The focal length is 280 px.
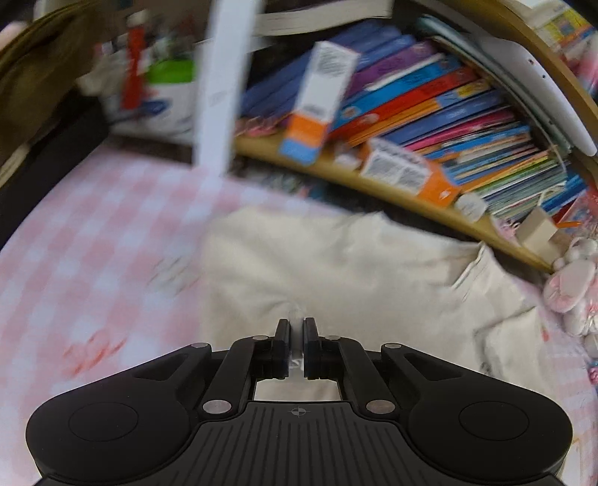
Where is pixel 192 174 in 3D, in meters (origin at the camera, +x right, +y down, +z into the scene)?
(-0.132, -0.100, 0.316)

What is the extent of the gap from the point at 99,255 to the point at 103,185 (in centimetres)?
11.1

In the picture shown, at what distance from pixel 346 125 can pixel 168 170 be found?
24.3 cm

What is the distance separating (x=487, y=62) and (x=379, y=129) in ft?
0.606

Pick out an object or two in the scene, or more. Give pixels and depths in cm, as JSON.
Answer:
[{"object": "shirt", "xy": [337, 269], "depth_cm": 28.1}, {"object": "white upright post", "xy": [224, 83], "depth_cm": 24.5}]

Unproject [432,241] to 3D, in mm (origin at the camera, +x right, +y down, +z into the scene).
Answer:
(172, -17, 331)

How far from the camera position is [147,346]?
0.584 ft

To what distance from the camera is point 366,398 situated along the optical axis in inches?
2.44

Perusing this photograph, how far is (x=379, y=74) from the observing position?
0.289 metres

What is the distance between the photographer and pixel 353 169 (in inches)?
13.50

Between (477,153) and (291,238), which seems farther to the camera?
(477,153)

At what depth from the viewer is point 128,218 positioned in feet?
0.806

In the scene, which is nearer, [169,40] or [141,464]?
[141,464]

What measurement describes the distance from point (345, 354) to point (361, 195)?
32.1cm

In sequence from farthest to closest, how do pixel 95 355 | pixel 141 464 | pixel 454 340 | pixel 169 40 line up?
pixel 169 40
pixel 454 340
pixel 95 355
pixel 141 464

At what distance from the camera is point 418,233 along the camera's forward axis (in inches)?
13.12

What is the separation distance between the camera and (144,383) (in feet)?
0.204

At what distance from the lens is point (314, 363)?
3.82 inches
